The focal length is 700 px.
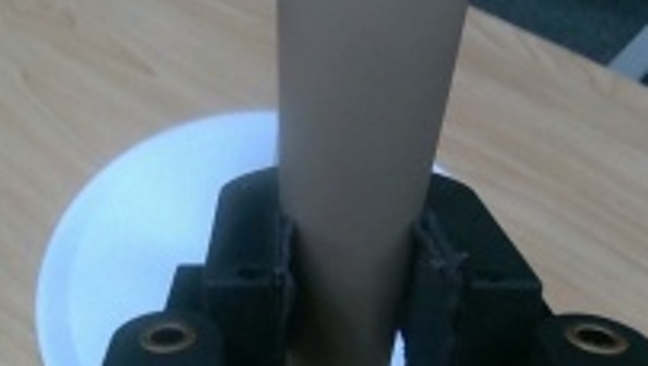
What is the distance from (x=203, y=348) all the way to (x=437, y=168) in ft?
1.025

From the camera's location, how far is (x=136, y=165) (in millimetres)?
337

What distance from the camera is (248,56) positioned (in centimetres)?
42.6

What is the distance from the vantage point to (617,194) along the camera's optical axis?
373 mm

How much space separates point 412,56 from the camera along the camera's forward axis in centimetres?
7.3

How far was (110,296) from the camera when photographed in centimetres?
28.6

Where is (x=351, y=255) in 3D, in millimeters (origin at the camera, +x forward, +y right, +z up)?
(88, 3, -9)

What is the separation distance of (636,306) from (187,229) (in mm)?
207

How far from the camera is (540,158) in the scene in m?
0.386

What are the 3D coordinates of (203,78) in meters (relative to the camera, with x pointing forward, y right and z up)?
(0.406, -0.071, 0.061)

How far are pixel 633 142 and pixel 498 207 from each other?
0.101 meters

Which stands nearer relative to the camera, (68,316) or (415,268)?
(415,268)

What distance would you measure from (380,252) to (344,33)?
0.029 metres

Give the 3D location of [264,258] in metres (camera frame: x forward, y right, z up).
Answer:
(0.080, -0.007, -0.009)

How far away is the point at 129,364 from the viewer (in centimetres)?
6.7

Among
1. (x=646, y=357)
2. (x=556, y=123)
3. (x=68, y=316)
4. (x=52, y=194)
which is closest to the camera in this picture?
(x=646, y=357)

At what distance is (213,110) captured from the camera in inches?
15.24

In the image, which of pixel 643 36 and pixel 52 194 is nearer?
pixel 52 194

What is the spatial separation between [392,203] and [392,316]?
20 millimetres

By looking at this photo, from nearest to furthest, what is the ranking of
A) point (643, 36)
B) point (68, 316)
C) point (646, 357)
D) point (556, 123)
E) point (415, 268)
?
1. point (646, 357)
2. point (415, 268)
3. point (68, 316)
4. point (556, 123)
5. point (643, 36)

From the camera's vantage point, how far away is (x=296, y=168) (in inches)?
3.29

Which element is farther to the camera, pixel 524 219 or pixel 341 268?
pixel 524 219

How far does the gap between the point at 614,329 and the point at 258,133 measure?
29.9 cm
